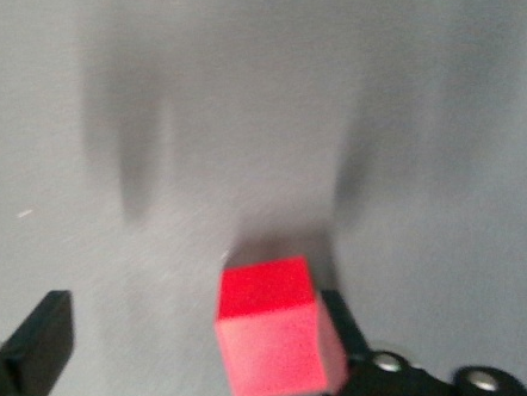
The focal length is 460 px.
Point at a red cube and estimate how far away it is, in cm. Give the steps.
Pixel: (281, 350)
Opposite edges: (267, 263), (289, 395)
Span in pixels = sqrt((289 - 267)**2 + (395 - 263)**2) = 134 px
True span ~ 4.7 cm
Depth = focal length * true span / span in pixels = 460 * 4.7 / 134 = 16.1 cm
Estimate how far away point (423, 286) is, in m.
0.185
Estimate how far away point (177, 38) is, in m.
0.168
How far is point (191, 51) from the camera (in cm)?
16.9
